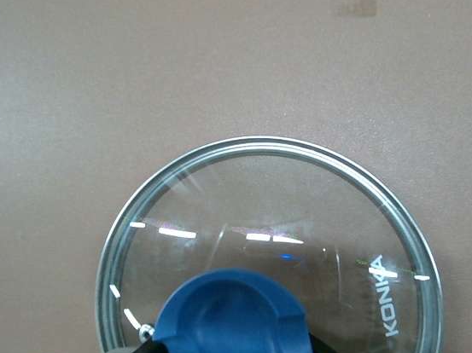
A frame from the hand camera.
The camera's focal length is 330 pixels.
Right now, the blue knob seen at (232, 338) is 4.9 centimeters from the gripper tips.
